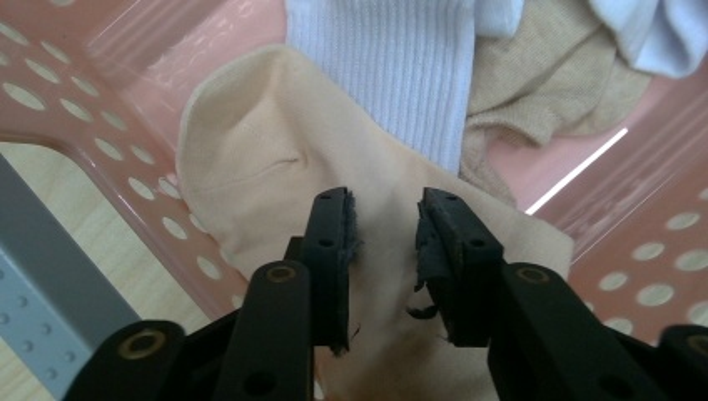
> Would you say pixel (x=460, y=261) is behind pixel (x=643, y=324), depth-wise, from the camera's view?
No
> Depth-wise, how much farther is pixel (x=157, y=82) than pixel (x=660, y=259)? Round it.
1 in
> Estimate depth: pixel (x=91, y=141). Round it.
4 in
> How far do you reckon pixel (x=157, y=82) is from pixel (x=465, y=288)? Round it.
5 in
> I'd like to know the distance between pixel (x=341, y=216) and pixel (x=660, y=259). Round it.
4 in
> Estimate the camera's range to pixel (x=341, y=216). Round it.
3 in
